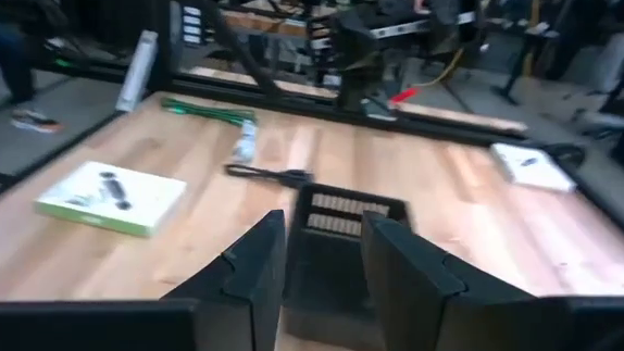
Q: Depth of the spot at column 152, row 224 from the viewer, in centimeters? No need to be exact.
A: 33
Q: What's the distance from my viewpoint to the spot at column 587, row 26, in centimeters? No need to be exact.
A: 371
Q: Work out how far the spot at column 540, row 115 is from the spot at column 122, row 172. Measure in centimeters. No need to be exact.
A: 394
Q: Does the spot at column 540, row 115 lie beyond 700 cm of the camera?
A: nope
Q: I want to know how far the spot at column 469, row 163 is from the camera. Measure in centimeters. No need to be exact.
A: 59
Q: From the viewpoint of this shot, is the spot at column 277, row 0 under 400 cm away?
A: yep
